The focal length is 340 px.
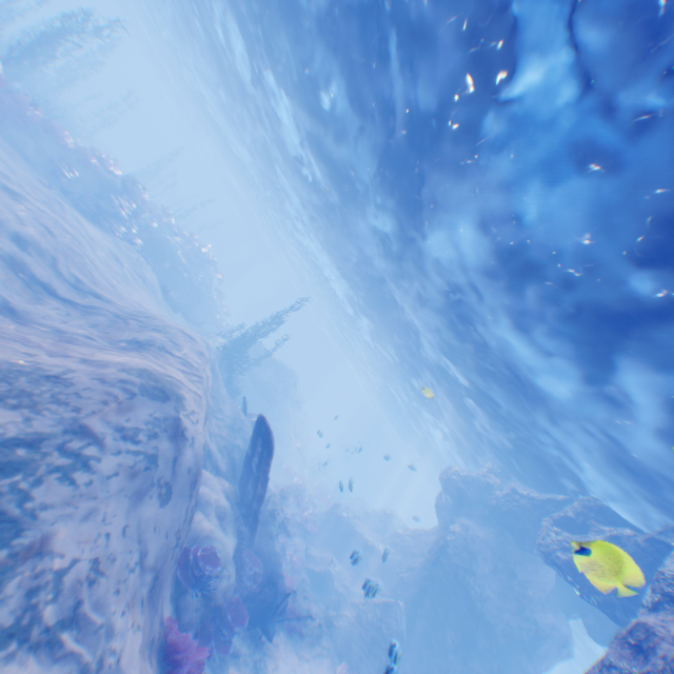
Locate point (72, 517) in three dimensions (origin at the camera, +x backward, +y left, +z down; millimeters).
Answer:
(-4656, 3660, 2495)

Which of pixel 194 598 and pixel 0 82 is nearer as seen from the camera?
pixel 194 598

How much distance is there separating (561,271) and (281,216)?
104 ft

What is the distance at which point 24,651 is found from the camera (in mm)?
3602

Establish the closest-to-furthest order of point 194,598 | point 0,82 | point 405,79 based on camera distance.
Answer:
point 194,598 → point 405,79 → point 0,82

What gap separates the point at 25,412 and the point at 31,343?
2.62 m

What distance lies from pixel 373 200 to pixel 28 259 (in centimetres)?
1273

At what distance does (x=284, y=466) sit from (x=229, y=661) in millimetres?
19536

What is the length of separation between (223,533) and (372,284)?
54.5 ft

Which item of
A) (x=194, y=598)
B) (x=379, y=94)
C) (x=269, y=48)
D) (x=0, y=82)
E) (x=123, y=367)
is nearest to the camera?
(x=123, y=367)

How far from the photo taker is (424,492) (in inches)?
3145

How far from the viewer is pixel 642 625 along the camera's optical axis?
6789mm

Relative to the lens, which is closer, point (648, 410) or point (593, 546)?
point (593, 546)

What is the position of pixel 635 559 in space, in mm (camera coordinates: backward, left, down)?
(-10945, -9697, 7234)

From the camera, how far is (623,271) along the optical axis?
721 cm

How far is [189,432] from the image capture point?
7.33m

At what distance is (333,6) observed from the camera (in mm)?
10227

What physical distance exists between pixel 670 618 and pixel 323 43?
715 inches

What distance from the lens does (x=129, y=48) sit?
2923 inches

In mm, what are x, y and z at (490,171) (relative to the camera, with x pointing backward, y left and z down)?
(-8727, -3968, -4295)

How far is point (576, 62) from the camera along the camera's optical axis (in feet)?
19.0

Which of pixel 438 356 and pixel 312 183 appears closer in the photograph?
pixel 438 356

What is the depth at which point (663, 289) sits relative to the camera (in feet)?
22.0
